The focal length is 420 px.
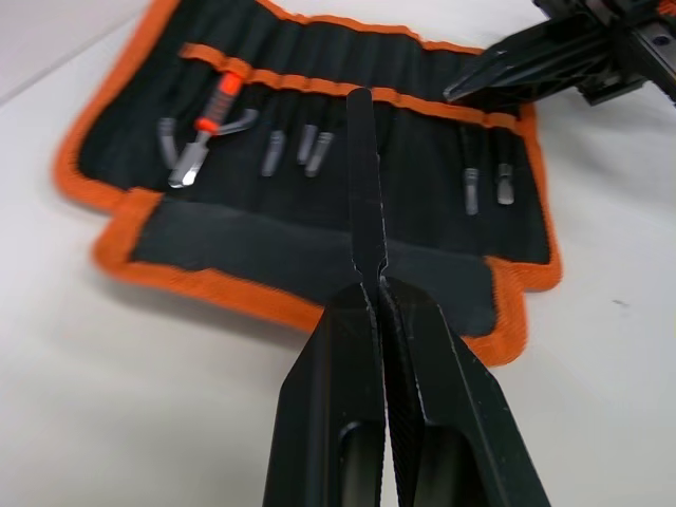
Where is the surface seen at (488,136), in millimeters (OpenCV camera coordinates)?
(76, -58, 210)

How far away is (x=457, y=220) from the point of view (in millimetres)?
179

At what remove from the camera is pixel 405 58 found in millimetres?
236

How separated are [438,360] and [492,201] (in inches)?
5.44

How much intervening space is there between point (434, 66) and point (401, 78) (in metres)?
0.03

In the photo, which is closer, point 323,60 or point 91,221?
point 91,221

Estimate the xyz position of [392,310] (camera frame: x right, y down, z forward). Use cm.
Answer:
(1.0, 1.1, 8.0)

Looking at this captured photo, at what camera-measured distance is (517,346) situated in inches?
5.17

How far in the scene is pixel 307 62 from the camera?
0.22 meters

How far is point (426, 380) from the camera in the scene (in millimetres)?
63

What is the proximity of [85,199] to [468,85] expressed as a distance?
18.5 cm

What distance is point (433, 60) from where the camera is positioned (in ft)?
0.79

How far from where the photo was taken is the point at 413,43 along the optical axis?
247 millimetres

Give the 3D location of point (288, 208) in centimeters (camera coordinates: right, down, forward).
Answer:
(-2.0, -1.8, 17.3)

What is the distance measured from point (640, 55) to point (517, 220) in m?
0.09

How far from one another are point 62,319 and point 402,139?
16.1 cm

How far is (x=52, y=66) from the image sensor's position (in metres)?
0.22

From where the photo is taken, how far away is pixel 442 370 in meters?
0.07

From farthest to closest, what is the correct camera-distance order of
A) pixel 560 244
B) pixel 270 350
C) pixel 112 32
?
pixel 112 32
pixel 560 244
pixel 270 350

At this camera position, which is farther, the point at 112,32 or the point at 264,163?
the point at 112,32

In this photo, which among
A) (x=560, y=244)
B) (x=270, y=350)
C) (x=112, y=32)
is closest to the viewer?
(x=270, y=350)

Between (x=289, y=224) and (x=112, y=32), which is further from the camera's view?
(x=112, y=32)

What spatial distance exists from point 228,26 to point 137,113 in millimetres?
81
